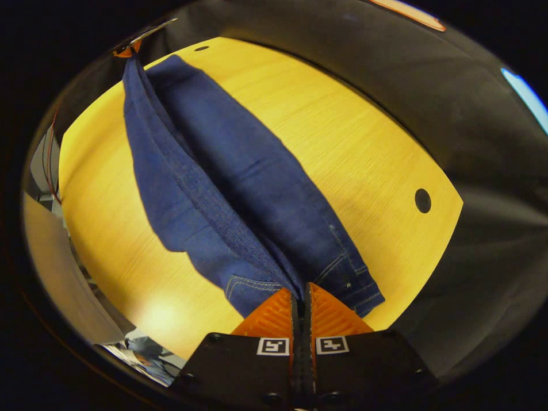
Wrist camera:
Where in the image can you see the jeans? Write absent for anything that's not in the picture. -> 231,171
